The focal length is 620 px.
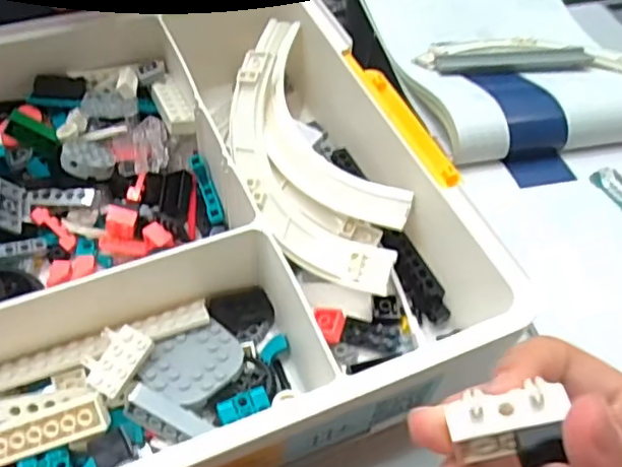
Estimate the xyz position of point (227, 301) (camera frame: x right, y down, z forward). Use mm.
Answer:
(-46, 37, 341)

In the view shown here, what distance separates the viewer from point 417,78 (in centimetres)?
49.6

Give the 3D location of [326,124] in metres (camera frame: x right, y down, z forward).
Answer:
(0.011, -0.079, 0.446)

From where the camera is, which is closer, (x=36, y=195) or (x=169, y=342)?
(x=169, y=342)

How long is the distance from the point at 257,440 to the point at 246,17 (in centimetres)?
31.3

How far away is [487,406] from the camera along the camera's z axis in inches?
6.59

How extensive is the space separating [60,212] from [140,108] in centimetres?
9.0

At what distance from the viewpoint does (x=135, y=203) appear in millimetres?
387

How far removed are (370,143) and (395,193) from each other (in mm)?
52

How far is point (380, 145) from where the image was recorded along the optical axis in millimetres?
383

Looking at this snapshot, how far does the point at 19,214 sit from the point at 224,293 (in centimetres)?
13.4

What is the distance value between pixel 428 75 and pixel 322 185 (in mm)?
178

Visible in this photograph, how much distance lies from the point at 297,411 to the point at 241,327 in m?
0.09

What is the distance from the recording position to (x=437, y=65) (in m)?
0.51

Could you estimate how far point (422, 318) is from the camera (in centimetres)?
35.9

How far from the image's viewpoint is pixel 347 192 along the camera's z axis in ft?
1.21

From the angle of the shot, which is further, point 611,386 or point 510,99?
point 510,99

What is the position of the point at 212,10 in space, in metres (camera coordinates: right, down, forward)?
(-0.070, -0.159, 0.441)

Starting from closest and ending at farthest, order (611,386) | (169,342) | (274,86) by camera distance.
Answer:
(611,386) → (169,342) → (274,86)

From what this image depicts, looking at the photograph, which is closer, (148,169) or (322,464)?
(322,464)

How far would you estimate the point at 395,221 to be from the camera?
0.35 metres

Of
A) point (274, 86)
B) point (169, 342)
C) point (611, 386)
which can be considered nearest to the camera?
point (611, 386)

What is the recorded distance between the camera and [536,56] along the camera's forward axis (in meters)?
0.52
